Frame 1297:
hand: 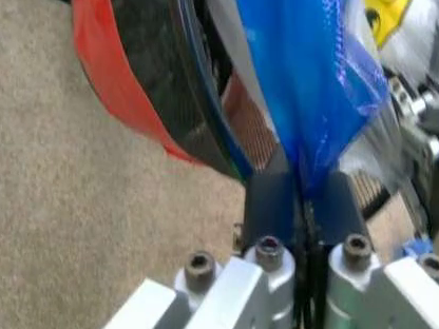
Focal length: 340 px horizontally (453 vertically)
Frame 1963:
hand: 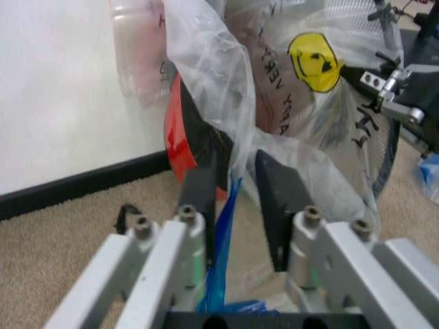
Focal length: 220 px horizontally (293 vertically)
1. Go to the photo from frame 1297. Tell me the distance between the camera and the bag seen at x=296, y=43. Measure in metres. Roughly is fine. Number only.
0.09
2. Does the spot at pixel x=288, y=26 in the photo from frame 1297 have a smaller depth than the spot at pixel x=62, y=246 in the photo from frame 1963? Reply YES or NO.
YES
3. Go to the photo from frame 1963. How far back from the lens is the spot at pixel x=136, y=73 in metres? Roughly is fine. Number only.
0.36
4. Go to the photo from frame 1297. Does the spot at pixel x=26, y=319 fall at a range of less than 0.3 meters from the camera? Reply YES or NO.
NO
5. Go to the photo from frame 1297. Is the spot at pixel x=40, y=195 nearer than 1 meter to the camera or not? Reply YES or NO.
YES
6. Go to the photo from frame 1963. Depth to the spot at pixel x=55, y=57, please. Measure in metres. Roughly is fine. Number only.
0.35
